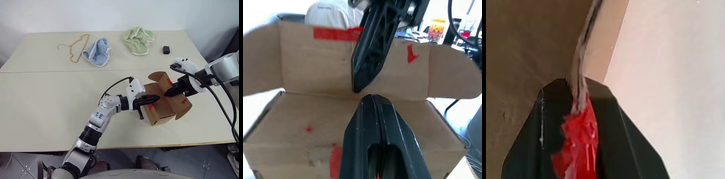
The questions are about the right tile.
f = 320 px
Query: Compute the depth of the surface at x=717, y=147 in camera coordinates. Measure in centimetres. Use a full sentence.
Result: Looking through the camera, the surface at x=717, y=147 is about 18.9 cm away.
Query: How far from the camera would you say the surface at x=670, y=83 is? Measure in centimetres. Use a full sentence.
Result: The estimated depth of the surface at x=670, y=83 from the camera is 18.7 cm.
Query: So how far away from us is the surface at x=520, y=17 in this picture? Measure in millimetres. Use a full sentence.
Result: From the lens, the surface at x=520, y=17 is about 96 mm away.
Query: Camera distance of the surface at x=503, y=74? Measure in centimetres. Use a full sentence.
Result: From where the picture was taken, the surface at x=503, y=74 is about 10.1 cm away.
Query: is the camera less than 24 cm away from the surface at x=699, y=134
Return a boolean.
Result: true
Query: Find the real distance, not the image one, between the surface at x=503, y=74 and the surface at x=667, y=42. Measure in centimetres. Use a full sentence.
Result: A straight line from the surface at x=503, y=74 to the surface at x=667, y=42 would be 10.7 cm long.
